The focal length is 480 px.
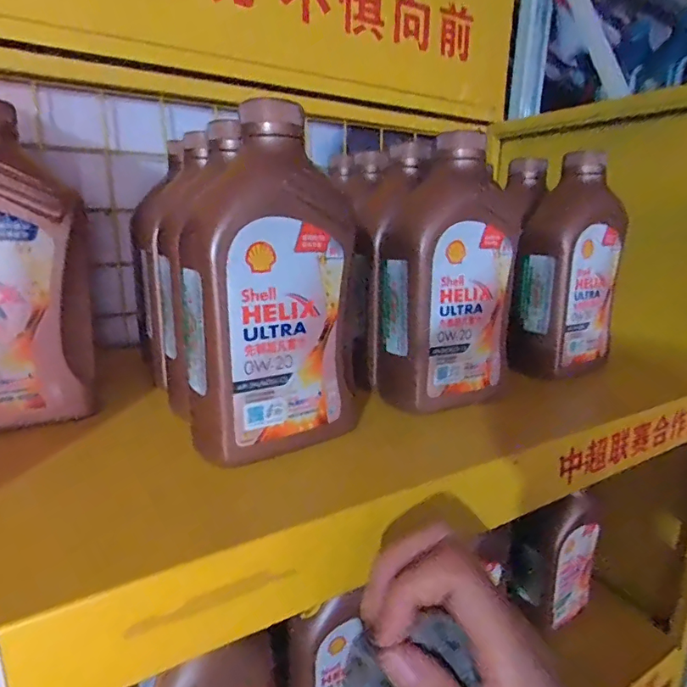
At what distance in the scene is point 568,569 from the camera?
601 mm

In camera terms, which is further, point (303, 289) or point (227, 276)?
point (303, 289)

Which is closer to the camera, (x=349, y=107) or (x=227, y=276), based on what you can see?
(x=227, y=276)

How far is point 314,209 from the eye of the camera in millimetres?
287

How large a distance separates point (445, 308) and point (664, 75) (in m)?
0.766

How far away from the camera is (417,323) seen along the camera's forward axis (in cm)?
37.0

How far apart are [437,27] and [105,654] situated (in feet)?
2.495

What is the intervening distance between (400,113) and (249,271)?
0.478 metres

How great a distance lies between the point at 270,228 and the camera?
0.276 m

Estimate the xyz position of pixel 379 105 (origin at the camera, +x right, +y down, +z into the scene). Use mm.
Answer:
(49, -322, 643)

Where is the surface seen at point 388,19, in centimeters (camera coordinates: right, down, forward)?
(5.7, -41.6, 61.1)

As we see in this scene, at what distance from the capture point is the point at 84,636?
197mm

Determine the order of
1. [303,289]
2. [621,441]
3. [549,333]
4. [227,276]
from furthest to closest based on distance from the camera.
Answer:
[549,333]
[621,441]
[303,289]
[227,276]

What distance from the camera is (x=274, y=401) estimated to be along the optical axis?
297 millimetres

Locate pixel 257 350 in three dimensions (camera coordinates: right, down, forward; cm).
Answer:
(-5.2, 0.4, 28.5)

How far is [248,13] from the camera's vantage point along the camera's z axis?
20.73 inches

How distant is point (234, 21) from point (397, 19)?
0.732 feet

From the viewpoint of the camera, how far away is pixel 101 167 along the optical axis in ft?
1.687

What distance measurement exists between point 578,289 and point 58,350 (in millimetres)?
458

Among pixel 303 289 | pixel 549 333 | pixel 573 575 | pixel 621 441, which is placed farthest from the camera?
pixel 573 575

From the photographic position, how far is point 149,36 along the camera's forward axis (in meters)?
0.488

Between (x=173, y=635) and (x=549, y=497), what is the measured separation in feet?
0.905

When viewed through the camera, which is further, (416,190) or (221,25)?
(221,25)
